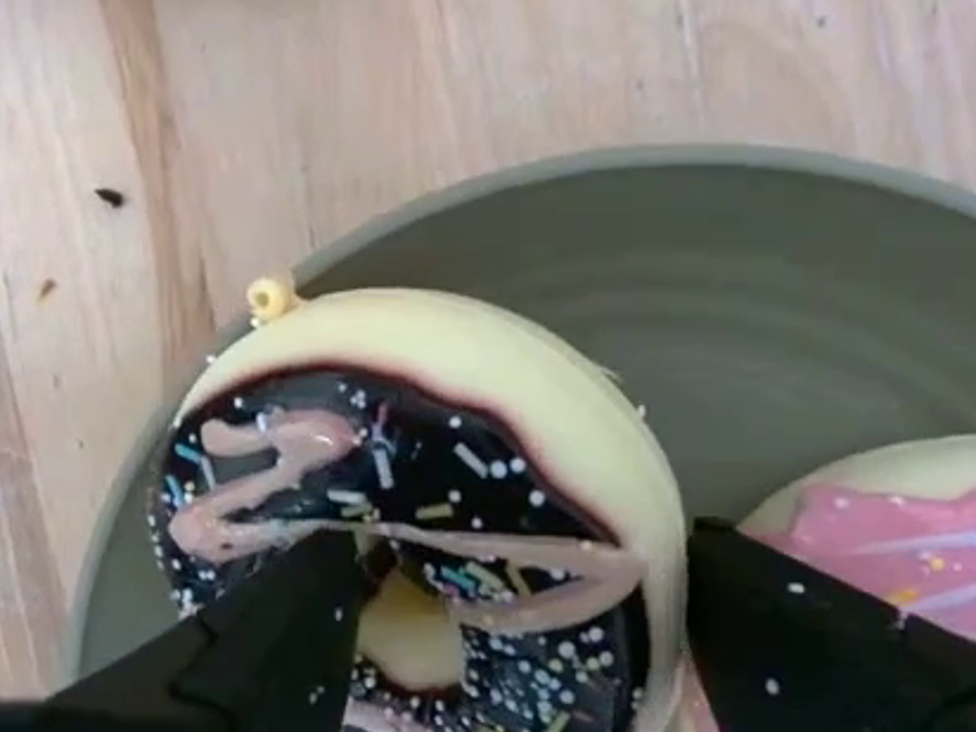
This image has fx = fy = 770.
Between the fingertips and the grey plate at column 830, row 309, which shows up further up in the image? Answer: the grey plate at column 830, row 309
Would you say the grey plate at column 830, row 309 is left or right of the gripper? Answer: right
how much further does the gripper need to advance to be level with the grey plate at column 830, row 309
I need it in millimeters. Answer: 10 millimeters
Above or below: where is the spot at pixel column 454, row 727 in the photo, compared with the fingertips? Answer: below
